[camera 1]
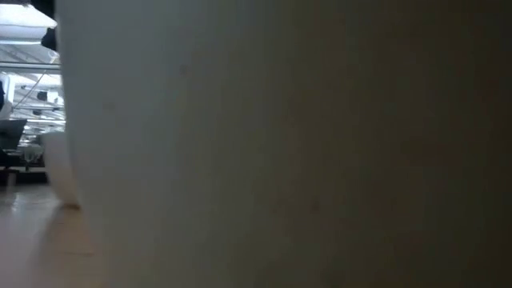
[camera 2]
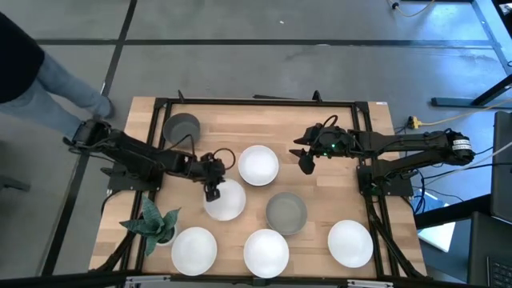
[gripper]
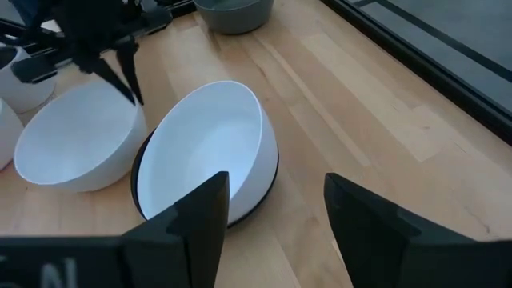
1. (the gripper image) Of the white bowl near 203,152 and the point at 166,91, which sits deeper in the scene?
the point at 166,91
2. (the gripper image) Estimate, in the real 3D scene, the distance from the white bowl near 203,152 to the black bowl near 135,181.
8.1 cm
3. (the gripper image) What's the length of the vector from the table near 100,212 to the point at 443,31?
222.8 cm
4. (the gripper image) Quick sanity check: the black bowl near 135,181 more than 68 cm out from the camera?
no
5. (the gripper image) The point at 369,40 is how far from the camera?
43.5 cm
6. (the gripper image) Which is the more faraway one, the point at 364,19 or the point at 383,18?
the point at 383,18
